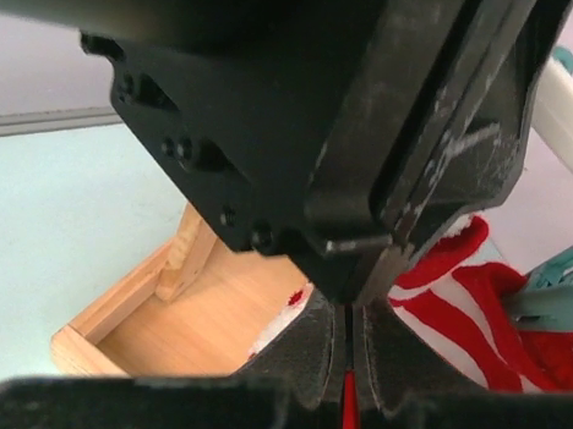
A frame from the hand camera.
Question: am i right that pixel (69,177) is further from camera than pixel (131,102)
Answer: Yes

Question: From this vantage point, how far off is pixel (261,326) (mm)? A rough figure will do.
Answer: 512mm

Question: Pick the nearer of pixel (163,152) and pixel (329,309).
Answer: Pixel (163,152)

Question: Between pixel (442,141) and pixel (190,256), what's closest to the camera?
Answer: Pixel (442,141)

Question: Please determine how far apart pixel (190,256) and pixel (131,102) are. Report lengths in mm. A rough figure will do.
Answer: 358mm

